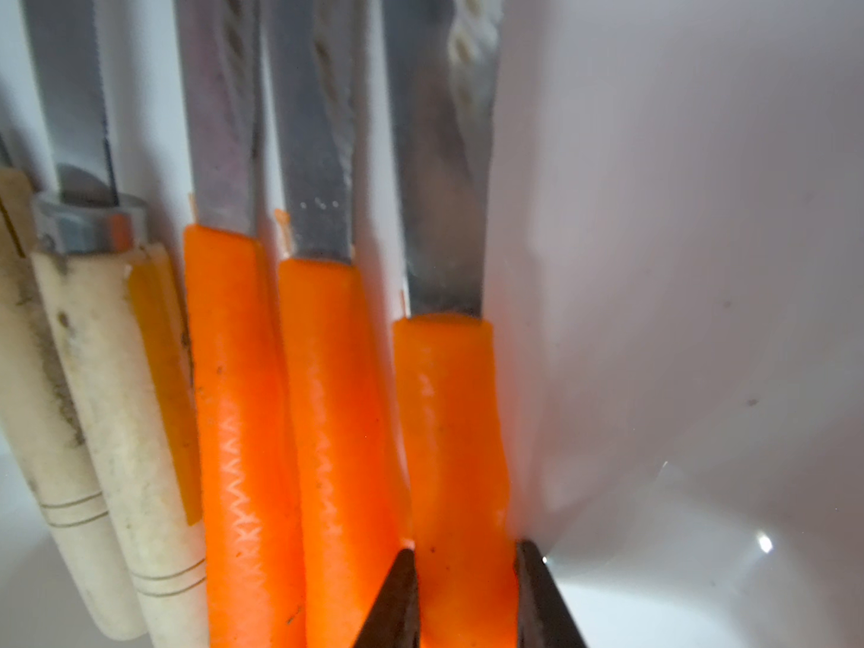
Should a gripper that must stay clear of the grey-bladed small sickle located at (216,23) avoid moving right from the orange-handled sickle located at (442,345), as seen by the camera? No
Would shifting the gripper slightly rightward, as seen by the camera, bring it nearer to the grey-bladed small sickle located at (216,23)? No
